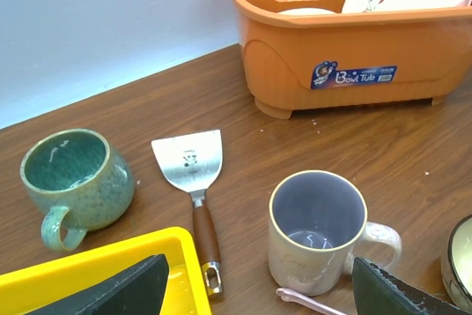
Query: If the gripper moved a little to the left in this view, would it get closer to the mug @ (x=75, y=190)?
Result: Yes.
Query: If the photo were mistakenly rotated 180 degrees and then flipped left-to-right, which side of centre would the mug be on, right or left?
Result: Left.
